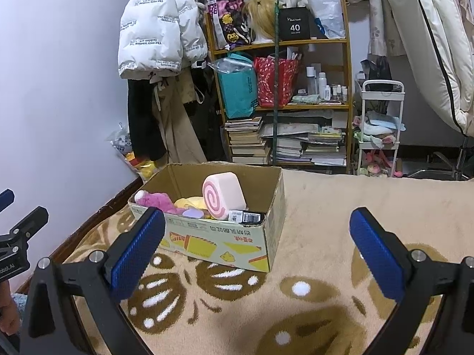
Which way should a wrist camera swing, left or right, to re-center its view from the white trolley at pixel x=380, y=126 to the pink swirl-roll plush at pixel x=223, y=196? Left
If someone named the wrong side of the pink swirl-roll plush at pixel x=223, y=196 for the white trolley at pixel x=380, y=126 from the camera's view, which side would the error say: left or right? Left
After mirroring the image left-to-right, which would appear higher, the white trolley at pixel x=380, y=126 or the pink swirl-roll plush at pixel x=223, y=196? The white trolley
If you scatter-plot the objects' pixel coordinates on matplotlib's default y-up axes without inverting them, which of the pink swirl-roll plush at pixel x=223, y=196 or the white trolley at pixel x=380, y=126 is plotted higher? The pink swirl-roll plush
